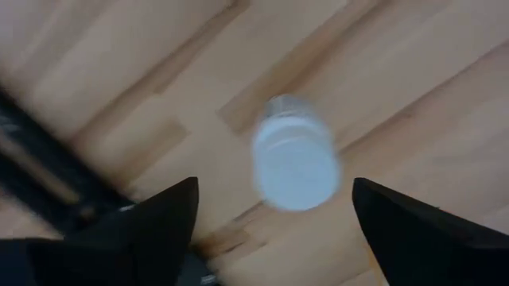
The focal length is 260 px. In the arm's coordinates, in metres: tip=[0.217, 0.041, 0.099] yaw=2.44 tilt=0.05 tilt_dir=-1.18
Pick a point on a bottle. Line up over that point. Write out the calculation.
Bottle: at (296, 153)
Going straight down, the gripper lands at: (278, 167)
Gap right in the image: about 0.009 m
Gap up in the image: about 0.008 m
Image right, in the arm's axes = (cos(yaw), sin(yaw)) = (cos(2.44), sin(2.44)) = (-0.764, 0.645)
Image up, in the arm's axes = (-sin(yaw), cos(yaw)) = (-0.645, -0.764)
Move = gap right * image right + gap up * image up = 0.009 * (-0.764, 0.645) + 0.008 * (-0.645, -0.764) = (-0.012, 0.000) m
Goal = tip + move = (0.217, 0.041) + (-0.012, 0.000) = (0.205, 0.041) m
Distance to move = sqrt((-0.012)^2 + 0.000^2) = 0.012 m
Already lined up (within 0.02 m)? 0.012 < 0.02, so yes
